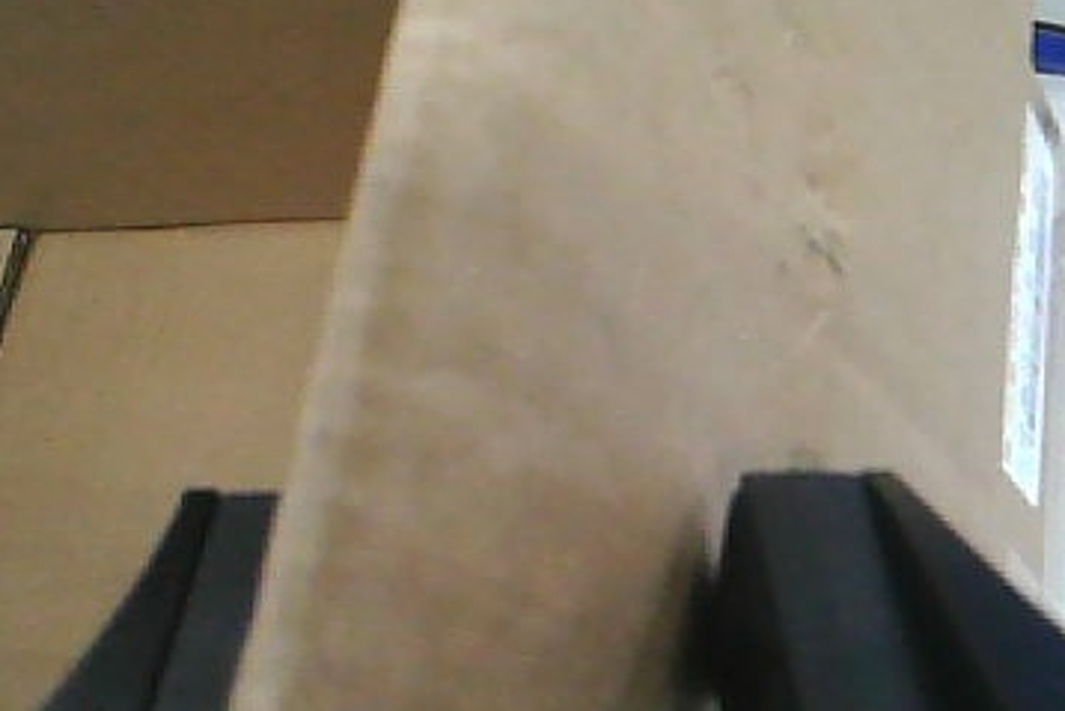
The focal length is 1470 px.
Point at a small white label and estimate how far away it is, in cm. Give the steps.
Location: (1033, 278)
Edge pixels: (1021, 491), (1040, 120)
Apparent size = √((1040 − 1021)² + (491 − 120)²) = 371 px
Real size ≈ 6.4 cm
Depth = focal length × real size ÷ apparent size = 1470 × 6.4 ÷ 371 = 25.4 cm
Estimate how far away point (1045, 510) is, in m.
0.248
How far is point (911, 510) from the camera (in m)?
0.096
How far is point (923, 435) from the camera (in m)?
0.168
